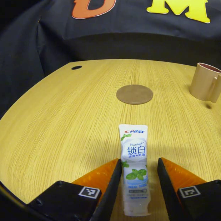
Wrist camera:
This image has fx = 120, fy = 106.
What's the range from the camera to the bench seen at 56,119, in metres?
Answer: 0.238 m
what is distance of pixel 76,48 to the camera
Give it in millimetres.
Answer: 527 mm
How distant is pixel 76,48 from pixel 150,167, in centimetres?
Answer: 66.6 cm
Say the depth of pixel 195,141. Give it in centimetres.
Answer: 15.0 cm
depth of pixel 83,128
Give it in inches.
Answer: 8.3 in
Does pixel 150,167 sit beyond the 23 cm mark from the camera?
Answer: No
